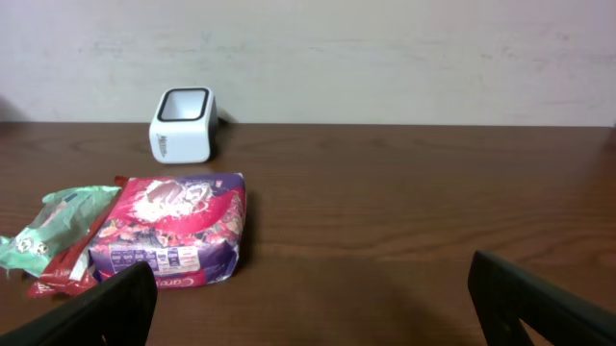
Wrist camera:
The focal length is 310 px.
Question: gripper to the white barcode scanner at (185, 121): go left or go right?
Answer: Left.

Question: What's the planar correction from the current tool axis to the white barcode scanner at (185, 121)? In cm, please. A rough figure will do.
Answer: Move the gripper 18 cm left and 5 cm down.

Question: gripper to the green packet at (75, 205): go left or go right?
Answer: Left.

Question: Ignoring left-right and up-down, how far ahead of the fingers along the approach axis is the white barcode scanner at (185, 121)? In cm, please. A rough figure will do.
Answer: Around 38 cm forward.

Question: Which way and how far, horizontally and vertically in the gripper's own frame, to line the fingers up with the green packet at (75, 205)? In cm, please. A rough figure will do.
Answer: To center the green packet at (75, 205) on the tool axis, the gripper moves 25 cm left and 10 cm down.

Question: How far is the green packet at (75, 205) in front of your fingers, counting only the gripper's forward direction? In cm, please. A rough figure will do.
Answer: 21 cm in the pointing direction.

